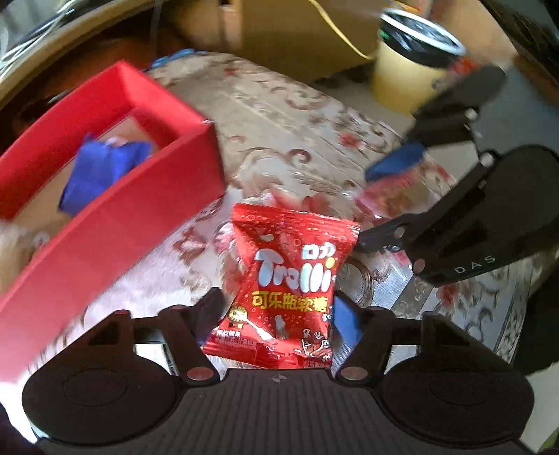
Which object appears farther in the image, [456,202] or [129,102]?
[129,102]

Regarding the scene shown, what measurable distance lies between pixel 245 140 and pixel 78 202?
0.157m

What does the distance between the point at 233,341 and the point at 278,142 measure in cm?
16.4

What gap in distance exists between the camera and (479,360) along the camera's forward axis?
53 millimetres

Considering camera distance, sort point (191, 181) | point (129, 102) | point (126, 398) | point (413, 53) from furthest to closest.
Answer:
point (413, 53), point (129, 102), point (191, 181), point (126, 398)

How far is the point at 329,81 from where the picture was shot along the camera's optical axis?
691 mm

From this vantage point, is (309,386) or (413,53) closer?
(309,386)

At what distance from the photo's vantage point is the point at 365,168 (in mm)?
209

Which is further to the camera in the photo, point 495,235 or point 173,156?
point 173,156

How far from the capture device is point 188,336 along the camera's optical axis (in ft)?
0.258

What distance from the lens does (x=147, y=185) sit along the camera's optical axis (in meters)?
0.128

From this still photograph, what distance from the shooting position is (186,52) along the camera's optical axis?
30.9 centimetres

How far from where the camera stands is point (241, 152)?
212 millimetres

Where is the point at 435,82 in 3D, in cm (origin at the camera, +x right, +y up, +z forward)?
(42.7, 42.0, 52.7)

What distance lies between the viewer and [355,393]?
52 millimetres

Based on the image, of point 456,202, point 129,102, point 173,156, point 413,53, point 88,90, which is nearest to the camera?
point 456,202

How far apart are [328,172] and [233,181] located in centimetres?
7.6

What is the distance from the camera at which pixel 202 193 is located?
171mm

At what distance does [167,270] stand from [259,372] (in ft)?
0.417

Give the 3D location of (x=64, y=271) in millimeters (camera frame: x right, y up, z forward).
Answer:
(-125, -21, 113)

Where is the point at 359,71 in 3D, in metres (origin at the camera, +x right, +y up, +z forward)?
(0.252, 0.518, 0.679)

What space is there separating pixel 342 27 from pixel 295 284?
53.2cm

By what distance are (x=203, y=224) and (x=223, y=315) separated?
0.252 ft
